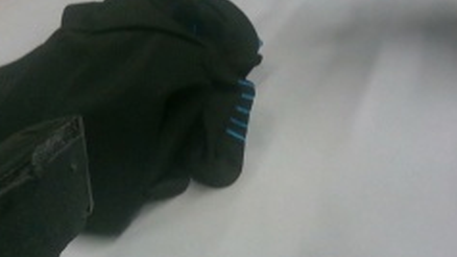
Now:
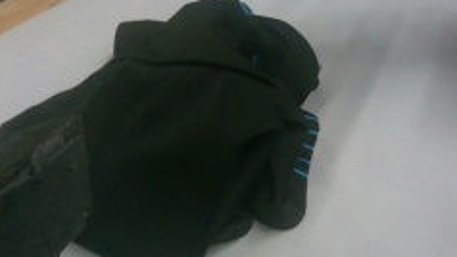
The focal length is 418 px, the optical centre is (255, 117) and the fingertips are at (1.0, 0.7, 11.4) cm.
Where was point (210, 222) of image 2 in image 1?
[143, 175]
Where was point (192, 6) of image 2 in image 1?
out of view
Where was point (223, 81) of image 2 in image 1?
[155, 42]
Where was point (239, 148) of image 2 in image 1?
[164, 99]
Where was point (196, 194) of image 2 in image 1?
[128, 147]
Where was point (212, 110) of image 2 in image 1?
[141, 67]
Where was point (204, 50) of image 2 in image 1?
[139, 17]
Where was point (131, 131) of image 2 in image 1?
[66, 92]
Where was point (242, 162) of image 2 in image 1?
[172, 116]
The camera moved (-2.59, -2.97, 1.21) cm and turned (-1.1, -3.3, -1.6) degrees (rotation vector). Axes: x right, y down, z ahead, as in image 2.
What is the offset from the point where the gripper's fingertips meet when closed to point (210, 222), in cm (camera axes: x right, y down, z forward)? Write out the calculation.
Match in image 1: (143, 175)
Lens distortion: small
Corrected for the turn = (143, 175) rotated by (1.1, 3.3, 1.6) degrees = (167, 163)
Disparity in y = 163 - 222 = -59 px
Pixels from centre = 163 - 117 = 46 px
Depth = (focal length * move down - pixels from centre * move ahead) / disparity = (418 * (-2.97) - 46 * 1.21) / (-59) = (-1241.46 - 55.66) / (-59) = -1297.12 / (-59) = 22.0 cm
Right of the camera = (x - centre x) * depth / focal length = (210 - 255) * 22.0 / 418 = -2.4 cm
Down from the camera = (y - centre y) * depth / focal length = (222 - 117) * 22.0 / 418 = 5.5 cm
From the fingertips = (right, down, depth) - fingertips = (-2.4, 5.5, 22.0) - (1.0, 0.7, 11.4) = (-3.4, 4.8, 10.6) cm
Is that point where the fingertips would close? no
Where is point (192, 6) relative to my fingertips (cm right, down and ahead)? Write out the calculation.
Match in image 1: out of view, so can't triangulate
Depth by eye ~ 31.7 cm
Right of the camera = (x - centre x) * depth / focal length = (192 - 255) * 31.7 / 418 = -4.8 cm
Down from the camera = (y - centre y) * depth / focal length = (6 - 117) * 31.7 / 418 = -8.4 cm
From the fingertips = (right, down, depth) - fingertips = (-4.8, -8.4, 31.7) - (1.0, 0.7, 11.4) = (-5.8, -9.1, 20.3) cm
Is that point where the fingertips would close? no
